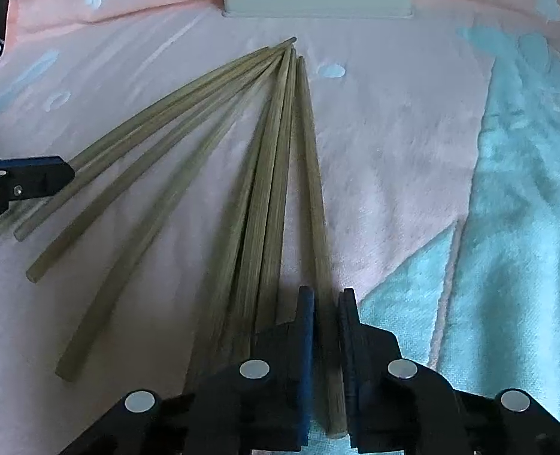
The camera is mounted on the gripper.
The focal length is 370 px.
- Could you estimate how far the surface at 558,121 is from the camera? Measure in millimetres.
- 181 millimeters.
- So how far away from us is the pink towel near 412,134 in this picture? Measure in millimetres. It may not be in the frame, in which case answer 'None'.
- 184 millimeters.
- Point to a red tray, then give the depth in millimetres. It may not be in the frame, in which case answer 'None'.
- None
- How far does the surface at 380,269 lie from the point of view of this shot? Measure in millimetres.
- 137 millimeters.
